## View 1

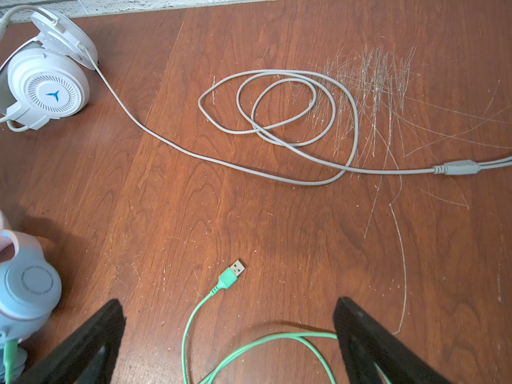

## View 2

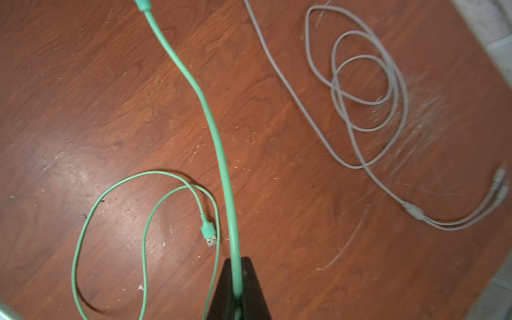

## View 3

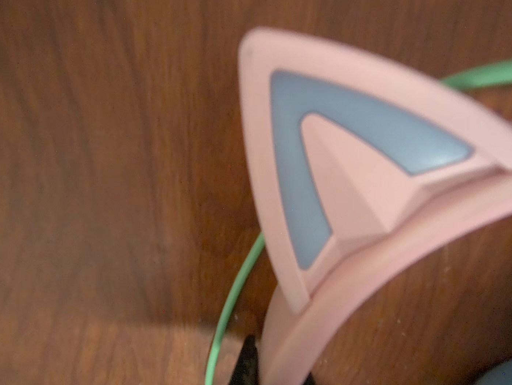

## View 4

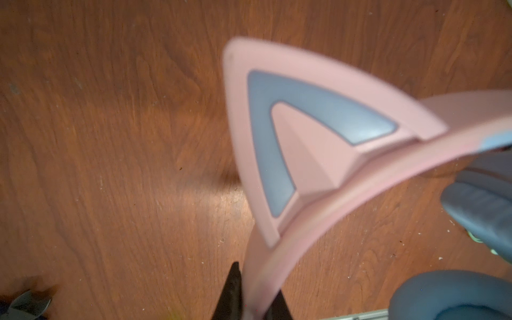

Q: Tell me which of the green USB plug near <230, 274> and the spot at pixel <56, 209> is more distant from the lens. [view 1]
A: In terms of distance to the camera, between the green USB plug near <230, 274> and the spot at pixel <56, 209> the larger belongs to the spot at pixel <56, 209>.
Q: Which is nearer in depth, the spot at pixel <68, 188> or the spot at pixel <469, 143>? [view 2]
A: Weighing the spot at pixel <68, 188> against the spot at pixel <469, 143> for camera distance, the nearer is the spot at pixel <68, 188>.
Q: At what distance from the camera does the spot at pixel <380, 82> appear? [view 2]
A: The photo places the spot at pixel <380, 82> at a depth of 310 millimetres.
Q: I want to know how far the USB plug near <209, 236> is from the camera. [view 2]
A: The distance from the camera to the USB plug near <209, 236> is 251 millimetres.
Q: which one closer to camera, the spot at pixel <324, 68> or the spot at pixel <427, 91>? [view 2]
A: When the spot at pixel <324, 68> and the spot at pixel <427, 91> are compared by distance to the camera, the closer is the spot at pixel <324, 68>.
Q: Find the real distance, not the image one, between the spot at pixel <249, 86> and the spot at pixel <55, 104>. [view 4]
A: In the real scene, the spot at pixel <249, 86> and the spot at pixel <55, 104> are separated by 175 millimetres, point to point.
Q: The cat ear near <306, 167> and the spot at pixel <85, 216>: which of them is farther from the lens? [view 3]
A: When the cat ear near <306, 167> and the spot at pixel <85, 216> are compared by camera distance, the farther is the spot at pixel <85, 216>.
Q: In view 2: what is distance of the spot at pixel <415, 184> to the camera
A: The range from the camera to the spot at pixel <415, 184> is 329 millimetres.
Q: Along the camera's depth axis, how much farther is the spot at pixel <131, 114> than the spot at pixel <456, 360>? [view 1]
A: Taking the spot at pixel <456, 360> as the reference, the spot at pixel <131, 114> is farther away by 120 millimetres.
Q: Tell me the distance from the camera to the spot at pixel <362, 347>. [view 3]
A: Along the camera's viewing axis, the spot at pixel <362, 347> is 102 millimetres out.
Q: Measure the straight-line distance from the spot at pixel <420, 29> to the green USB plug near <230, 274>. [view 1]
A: The vector from the spot at pixel <420, 29> to the green USB plug near <230, 274> has a length of 384 millimetres.
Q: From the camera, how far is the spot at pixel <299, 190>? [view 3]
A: The camera sees the spot at pixel <299, 190> at a depth of 52 millimetres.
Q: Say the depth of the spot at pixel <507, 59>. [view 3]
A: The photo places the spot at pixel <507, 59> at a depth of 67 millimetres.
